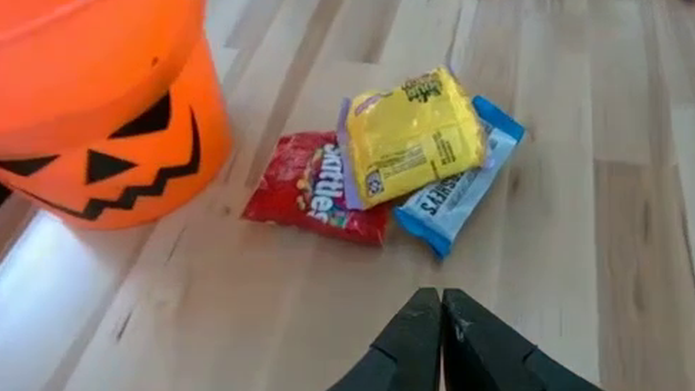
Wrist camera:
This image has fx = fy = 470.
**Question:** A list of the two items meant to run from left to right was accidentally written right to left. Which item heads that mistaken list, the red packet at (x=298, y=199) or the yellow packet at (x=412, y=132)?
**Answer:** the yellow packet

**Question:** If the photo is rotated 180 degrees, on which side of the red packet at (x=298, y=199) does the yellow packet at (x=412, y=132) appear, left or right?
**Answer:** left

